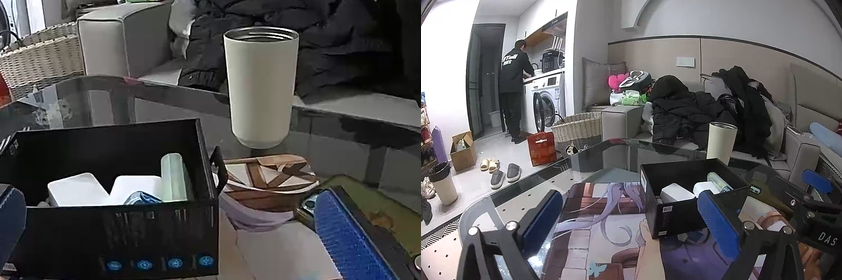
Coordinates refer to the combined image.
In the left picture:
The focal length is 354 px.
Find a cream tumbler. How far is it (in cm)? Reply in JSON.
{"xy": [260, 87], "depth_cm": 35.8}
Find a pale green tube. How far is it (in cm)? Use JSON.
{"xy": [174, 176], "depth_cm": 26.1}
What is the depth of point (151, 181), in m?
0.268
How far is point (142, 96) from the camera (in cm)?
63.1
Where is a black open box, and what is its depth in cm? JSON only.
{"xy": [131, 233], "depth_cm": 20.7}
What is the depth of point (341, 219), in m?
0.087
